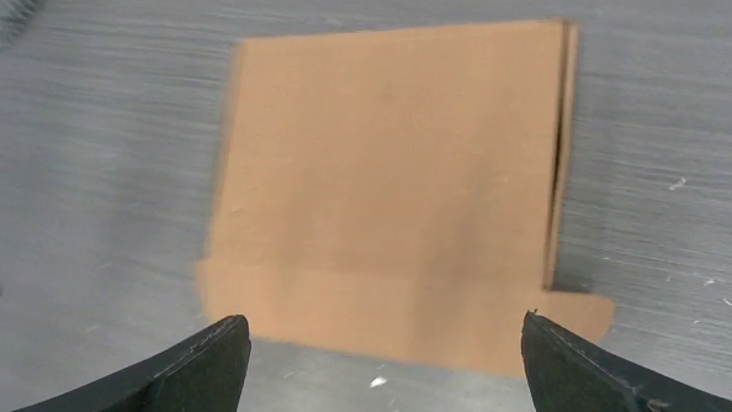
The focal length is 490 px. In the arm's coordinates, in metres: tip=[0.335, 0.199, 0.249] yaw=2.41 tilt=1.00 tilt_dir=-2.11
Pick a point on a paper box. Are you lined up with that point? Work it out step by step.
Paper box: at (392, 163)
Spot straight below the gripper: (459, 316)
Offset right in the image: about -0.046 m
Offset up in the image: about 0.107 m
Image right, in the arm's axes = (cos(yaw), sin(yaw)) = (cos(2.41), sin(2.41)) = (-0.744, 0.668)
Image up, in the arm's axes = (-sin(yaw), cos(yaw)) = (-0.668, -0.744)
Move = offset right * image right + offset up * image up = -0.046 * (-0.744, 0.668) + 0.107 * (-0.668, -0.744) = (-0.037, -0.110) m
Goal = tip + move = (0.335, 0.199) + (-0.037, -0.110) = (0.298, 0.089) m
Distance to move = sqrt((-0.037)^2 + (-0.110)^2) = 0.116 m
Lined up (within 0.02 m)? 0.116 >= 0.02, so no
